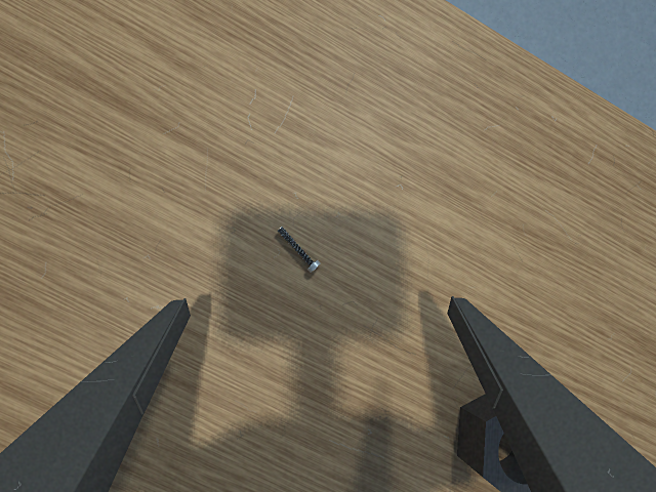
Which sits further from the lens, the nut at column 485, row 446 or the point at column 605, row 92?
a. the point at column 605, row 92
b. the nut at column 485, row 446
a
How far are the point at column 173, row 9 and the point at column 236, row 363 from each other?
a. 10.3 centimeters
b. 15.0 centimeters
c. 7.1 centimeters
b
How far is the bolt at column 298, row 250 from me, looking through this camera?
a. 13.2 centimeters
b. 6.4 centimeters
a
Measure the bolt at column 298, row 250 to the nut at column 485, row 446, straight line.
a. 9.9 centimeters
b. 7.0 centimeters
a
Looking at this photo, would you say the point at column 236, row 363 is nearer to the camera than the point at column 343, row 156?
a. No
b. Yes
b
What's the distance from my viewpoint to the point at column 15, row 306?
a. 11.6 centimeters
b. 19.0 centimeters
a
What's the distance from my viewpoint to the point at column 173, row 9?
a. 14.3 centimeters
b. 42.8 centimeters
c. 74.0 centimeters
d. 24.7 centimeters
a
